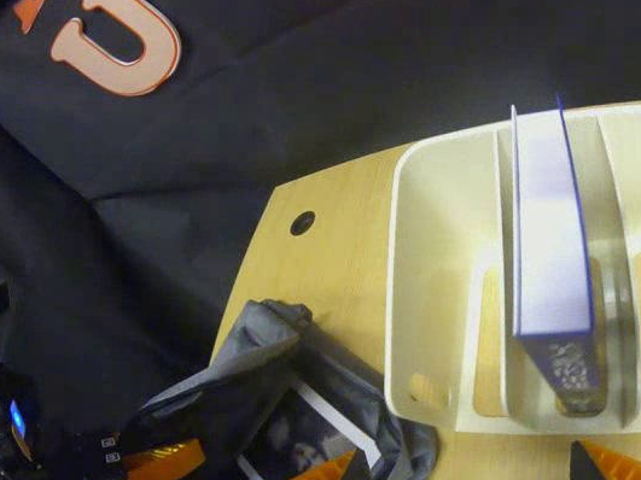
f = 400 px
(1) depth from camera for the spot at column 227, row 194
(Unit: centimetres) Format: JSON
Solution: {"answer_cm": 82.5}
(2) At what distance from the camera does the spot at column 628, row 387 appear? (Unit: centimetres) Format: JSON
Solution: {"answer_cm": 21.9}
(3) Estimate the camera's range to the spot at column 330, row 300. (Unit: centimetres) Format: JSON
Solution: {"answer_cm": 52.4}
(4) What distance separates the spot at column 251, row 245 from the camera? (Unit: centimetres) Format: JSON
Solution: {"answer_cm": 75.2}
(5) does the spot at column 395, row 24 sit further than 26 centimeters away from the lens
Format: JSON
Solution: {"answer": true}
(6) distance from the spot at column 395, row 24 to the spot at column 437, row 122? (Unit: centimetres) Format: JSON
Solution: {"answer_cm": 20.8}
